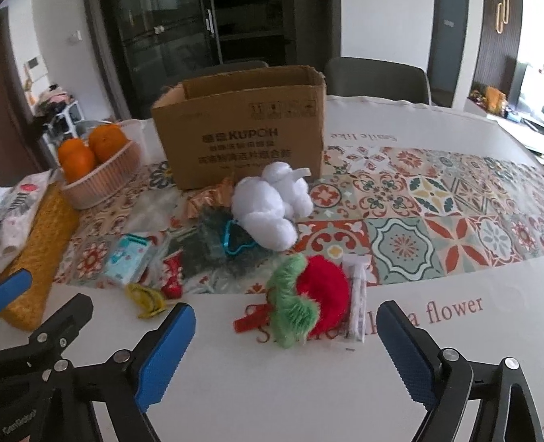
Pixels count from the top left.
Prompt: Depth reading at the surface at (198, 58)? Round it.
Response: ~51 inches.

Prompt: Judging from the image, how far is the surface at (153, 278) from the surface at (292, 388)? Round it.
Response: ~8 inches.

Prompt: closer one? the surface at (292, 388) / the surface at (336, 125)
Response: The surface at (292, 388).

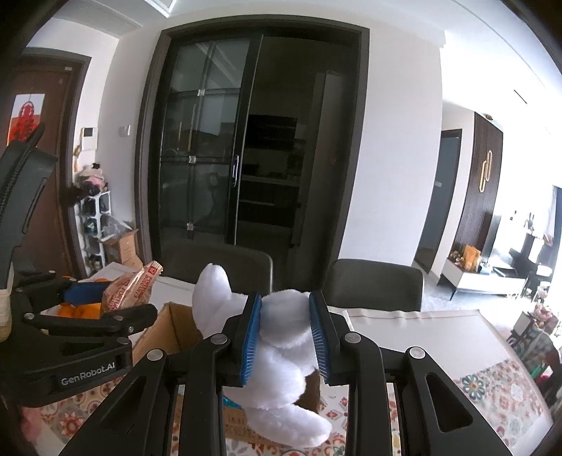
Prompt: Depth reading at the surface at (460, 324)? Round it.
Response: ~20 inches.

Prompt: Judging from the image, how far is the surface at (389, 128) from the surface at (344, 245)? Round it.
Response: ~33 inches.

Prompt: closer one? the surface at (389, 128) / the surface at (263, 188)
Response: The surface at (389, 128).

